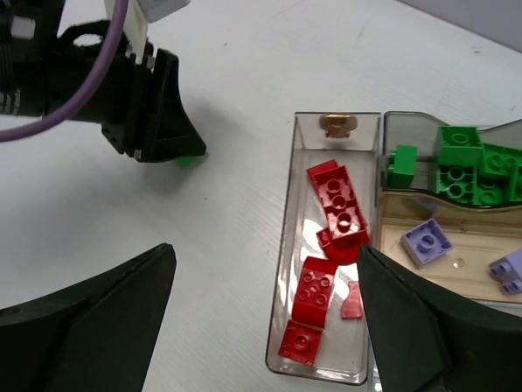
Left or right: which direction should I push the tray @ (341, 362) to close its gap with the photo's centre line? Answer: Left
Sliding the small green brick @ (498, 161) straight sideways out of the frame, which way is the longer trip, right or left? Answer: Left
